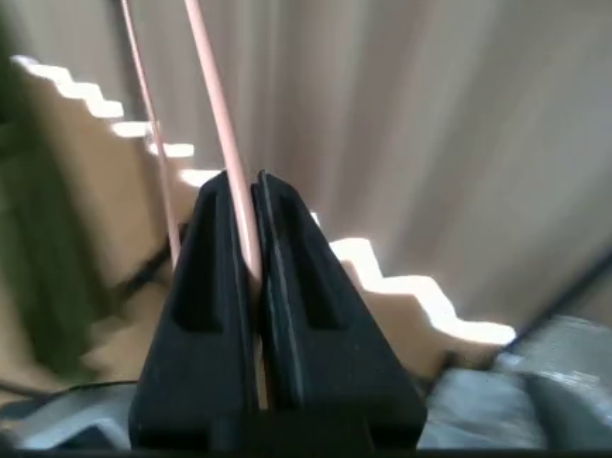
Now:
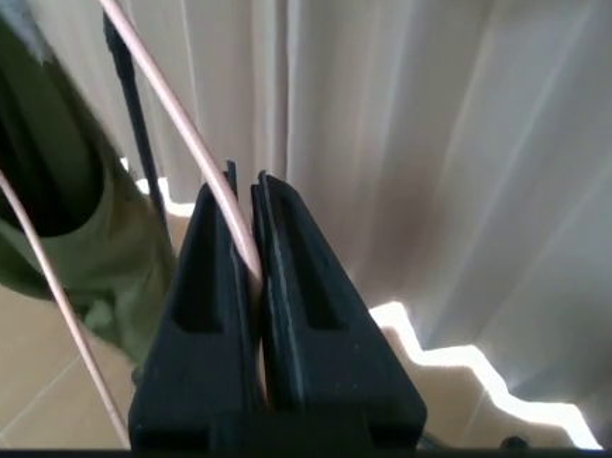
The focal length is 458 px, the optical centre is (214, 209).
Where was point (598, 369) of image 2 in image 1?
[524, 294]
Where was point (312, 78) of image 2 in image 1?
[288, 15]
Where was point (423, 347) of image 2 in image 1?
[379, 276]
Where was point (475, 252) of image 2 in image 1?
[427, 186]
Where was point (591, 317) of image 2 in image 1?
[520, 245]
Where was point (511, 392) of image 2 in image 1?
[451, 316]
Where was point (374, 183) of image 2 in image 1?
[341, 120]
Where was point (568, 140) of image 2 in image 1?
[504, 77]
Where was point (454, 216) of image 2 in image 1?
[409, 151]
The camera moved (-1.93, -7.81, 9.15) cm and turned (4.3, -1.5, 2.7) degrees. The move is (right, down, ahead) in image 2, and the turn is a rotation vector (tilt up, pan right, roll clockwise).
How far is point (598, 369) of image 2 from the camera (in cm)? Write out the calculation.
Match in image 1: (524, 294)
Lens distortion: too large to triangulate
Estimated depth ≈ 83.0 cm
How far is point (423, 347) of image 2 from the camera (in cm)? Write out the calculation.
Match in image 1: (379, 276)
Lens distortion: small
Corrected for the turn = (379, 276) rotated by (-4.3, 1.5, -2.7) degrees = (399, 304)
Shift in y = 304 - 347 = -43 px
Pixels from centre = 304 - 209 = 95 px
Depth = (focal length × move down - pixels from centre × move ahead) / shift = (458 × (-7.81) - 95 × 9.15) / (-43) = (-3576.98 - 869.25) / (-43) = -4446.23 / (-43) = 103.4 cm
